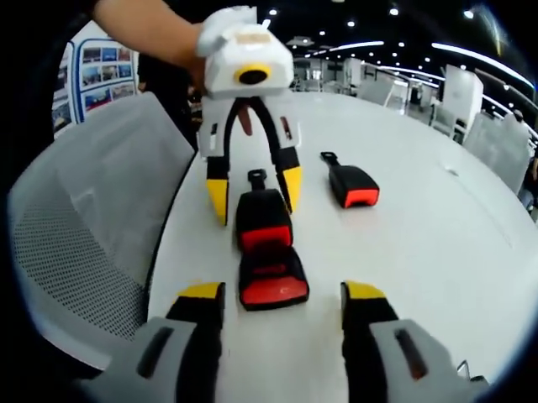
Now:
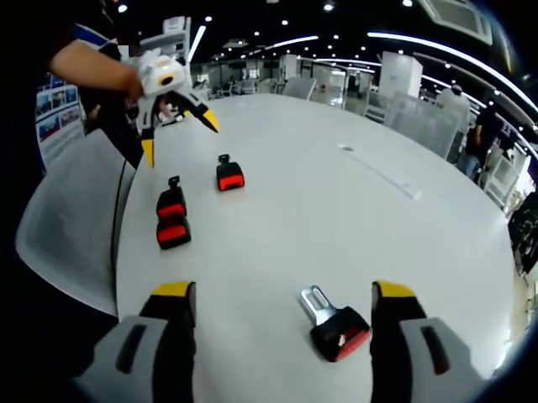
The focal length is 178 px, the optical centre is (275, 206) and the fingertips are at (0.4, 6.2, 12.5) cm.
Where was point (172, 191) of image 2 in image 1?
[263, 196]
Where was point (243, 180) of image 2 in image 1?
[377, 196]
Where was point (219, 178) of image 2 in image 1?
[344, 187]
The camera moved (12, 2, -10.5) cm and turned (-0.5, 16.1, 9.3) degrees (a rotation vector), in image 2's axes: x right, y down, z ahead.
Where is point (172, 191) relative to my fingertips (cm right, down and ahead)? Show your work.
Same point in image 1: (263, 196)
Lens distortion: too large to triangulate
Depth ~ 27.5 cm
Right of the camera ~ -18.2 cm
Down from the camera ~ -2.5 cm
Offset = (right, down, depth) - fingertips = (-18.2, -2.5, 27.5) - (0.4, 6.2, 12.5) = (-18.6, -8.7, 15.0) cm
Between the fingers? no
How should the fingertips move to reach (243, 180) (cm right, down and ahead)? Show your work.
Same point in image 1: (377, 196)
Lens distortion: too large to triangulate
Depth ~ 31.8 cm
Right of the camera ~ -5.9 cm
Down from the camera ~ -4.8 cm
Offset = (right, down, depth) - fingertips = (-5.9, -4.8, 31.8) - (0.4, 6.2, 12.5) = (-6.3, -11.0, 19.3) cm
Between the fingers? no
